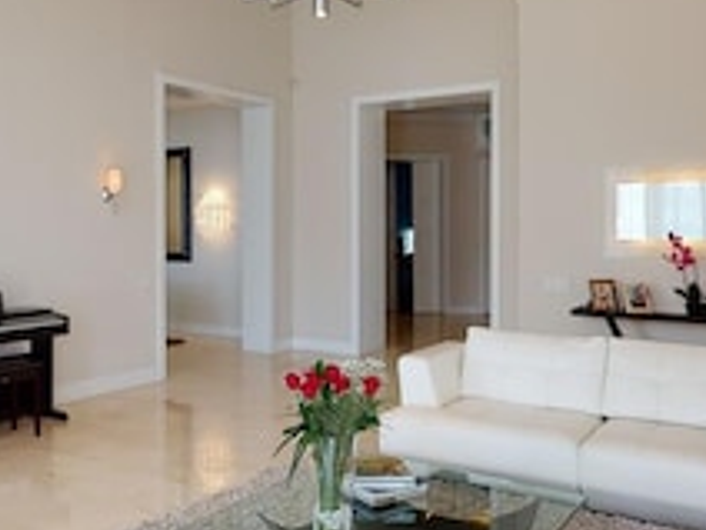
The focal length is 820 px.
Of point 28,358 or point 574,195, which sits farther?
point 574,195

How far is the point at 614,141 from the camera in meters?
6.49

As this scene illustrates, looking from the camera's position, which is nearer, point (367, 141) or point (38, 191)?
point (38, 191)

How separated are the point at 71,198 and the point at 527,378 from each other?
349cm

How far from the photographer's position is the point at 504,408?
4.37 m

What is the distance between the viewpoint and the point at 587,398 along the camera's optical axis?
4.39m

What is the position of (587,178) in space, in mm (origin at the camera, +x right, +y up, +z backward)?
(1673, 674, -6601)

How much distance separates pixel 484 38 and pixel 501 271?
2.09m

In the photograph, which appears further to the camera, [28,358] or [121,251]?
[121,251]

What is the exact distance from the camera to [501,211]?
7398 millimetres

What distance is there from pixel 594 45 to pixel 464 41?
1472mm

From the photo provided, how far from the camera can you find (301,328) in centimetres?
861

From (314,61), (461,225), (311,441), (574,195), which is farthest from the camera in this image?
(461,225)

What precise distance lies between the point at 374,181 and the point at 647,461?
17.0 feet

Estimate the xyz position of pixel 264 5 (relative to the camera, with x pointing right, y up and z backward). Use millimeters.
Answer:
(-929, 2572, -7956)

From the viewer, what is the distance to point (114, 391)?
6.27 metres

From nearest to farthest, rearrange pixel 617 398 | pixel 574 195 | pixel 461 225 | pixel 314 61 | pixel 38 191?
pixel 617 398 → pixel 38 191 → pixel 574 195 → pixel 314 61 → pixel 461 225

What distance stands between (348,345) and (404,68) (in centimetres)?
276

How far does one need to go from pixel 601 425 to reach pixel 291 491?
5.36ft

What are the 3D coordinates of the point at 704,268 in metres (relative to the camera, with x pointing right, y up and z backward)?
(2.36, 0.00, -6.35)

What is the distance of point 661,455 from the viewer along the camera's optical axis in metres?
3.71

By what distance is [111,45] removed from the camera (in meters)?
6.23

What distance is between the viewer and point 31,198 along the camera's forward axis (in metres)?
5.57
